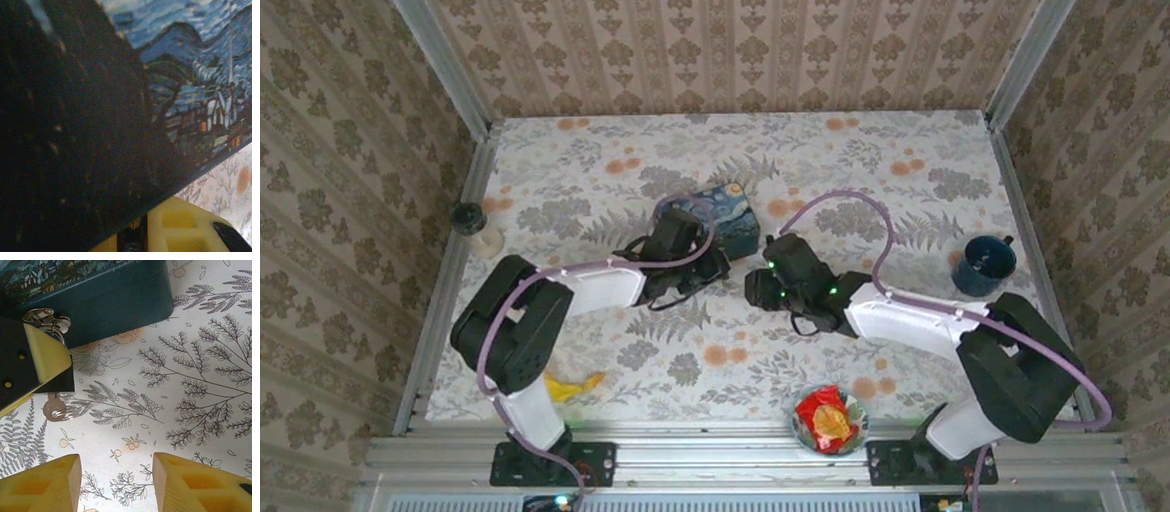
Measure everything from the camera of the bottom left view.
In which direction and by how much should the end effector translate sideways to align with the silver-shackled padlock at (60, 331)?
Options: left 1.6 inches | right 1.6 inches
left 1.6 inches
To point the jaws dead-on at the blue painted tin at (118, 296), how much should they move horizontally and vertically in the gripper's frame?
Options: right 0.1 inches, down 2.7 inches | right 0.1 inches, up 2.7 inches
right 0.1 inches, up 2.7 inches
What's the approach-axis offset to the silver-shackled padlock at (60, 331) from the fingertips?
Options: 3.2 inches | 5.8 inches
3.2 inches
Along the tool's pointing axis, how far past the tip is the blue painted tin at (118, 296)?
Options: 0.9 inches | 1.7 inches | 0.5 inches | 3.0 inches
3.0 inches
